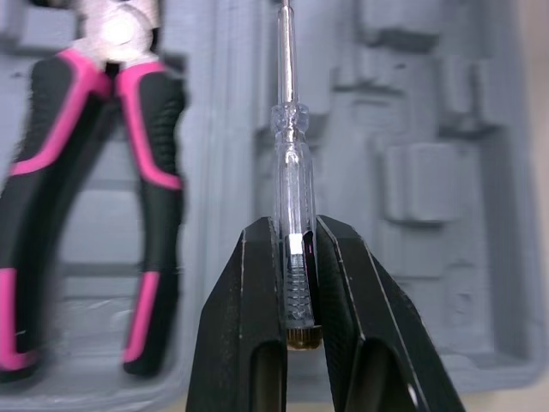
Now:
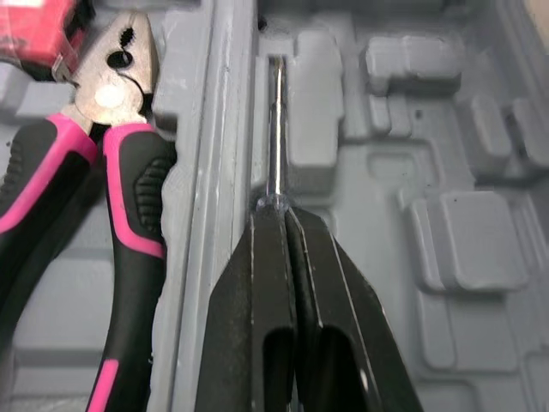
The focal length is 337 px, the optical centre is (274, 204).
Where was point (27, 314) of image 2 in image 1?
[69, 235]
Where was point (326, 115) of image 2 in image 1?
[322, 65]
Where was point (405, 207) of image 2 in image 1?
[380, 152]
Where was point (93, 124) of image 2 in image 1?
[107, 62]
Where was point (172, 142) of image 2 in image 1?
[183, 81]
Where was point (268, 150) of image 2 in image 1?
[270, 96]
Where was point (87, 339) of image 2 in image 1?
[120, 255]
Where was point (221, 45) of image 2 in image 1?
out of view
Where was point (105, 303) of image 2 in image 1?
[133, 226]
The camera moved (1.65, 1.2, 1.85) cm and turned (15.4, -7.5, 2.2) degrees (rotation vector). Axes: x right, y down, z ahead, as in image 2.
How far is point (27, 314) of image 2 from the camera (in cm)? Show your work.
In image 1: (69, 235)
Lens distortion: small
Corrected for the turn = (69, 235) rotated by (-15.4, 7.5, -2.2) degrees = (118, 333)
Parallax in x = 118 − 27 = 91 px
Pixels from centre = 118 − 274 = -156 px
Depth = (focal length × move right − pixels from centre × move ahead) / parallax = (337 × 1.65 − (-156) × 1.85) / 91 = (556.05 − (-288.6)) / 91 = 844.65 / 91 = 9.3 cm
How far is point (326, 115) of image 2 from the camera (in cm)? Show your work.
In image 1: (322, 65)
Lens distortion: small
Corrected for the turn = (322, 65) rotated by (-15.4, 7.5, -2.2) degrees = (360, 158)
Parallax in y = 158 − 115 = 43 px
Pixels from centre = 158 − 204 = -46 px
Depth = (focal length × move down − pixels from centre × move ahead) / parallax = (337 × 1.2 − (-46) × 1.85) / 43 = (404.4 − (-85.1)) / 43 = 489.5 / 43 = 11.4 cm
